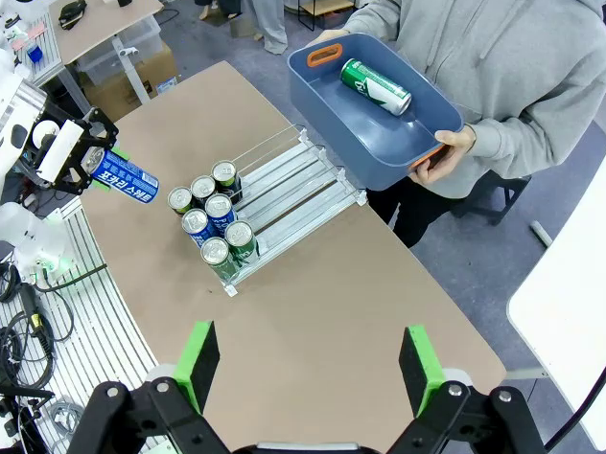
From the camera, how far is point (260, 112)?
91.8 cm

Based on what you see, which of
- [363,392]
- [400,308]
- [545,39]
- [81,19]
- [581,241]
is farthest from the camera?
[81,19]

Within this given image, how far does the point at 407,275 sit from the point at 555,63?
0.530 metres

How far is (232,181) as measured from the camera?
0.704m

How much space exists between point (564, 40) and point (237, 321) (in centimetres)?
80.9

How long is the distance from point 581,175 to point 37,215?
372.6 cm

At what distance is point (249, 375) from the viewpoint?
65.3 centimetres

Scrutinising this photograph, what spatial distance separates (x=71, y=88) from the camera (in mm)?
1459

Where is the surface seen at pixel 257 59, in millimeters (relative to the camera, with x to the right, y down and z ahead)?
(-319, -1175, 2218)

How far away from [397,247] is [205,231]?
41.9 cm

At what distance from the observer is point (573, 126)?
18.42 inches

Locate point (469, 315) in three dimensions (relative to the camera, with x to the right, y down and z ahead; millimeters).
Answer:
(854, 451, 1591)

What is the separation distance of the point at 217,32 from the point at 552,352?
2.859 meters

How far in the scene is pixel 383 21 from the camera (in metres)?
0.662

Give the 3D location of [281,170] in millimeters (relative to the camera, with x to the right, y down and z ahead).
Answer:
(-53, -137, 836)

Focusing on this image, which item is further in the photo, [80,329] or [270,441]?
[80,329]

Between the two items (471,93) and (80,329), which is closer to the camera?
(471,93)

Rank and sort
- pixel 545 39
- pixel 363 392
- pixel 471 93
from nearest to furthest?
pixel 545 39
pixel 471 93
pixel 363 392

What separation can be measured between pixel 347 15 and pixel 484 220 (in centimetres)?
184.2

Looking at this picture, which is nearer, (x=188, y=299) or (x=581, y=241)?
(x=188, y=299)

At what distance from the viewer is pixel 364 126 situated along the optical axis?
63.0 centimetres

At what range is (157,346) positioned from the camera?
67.4 centimetres

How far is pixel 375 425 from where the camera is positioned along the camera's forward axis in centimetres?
61.0
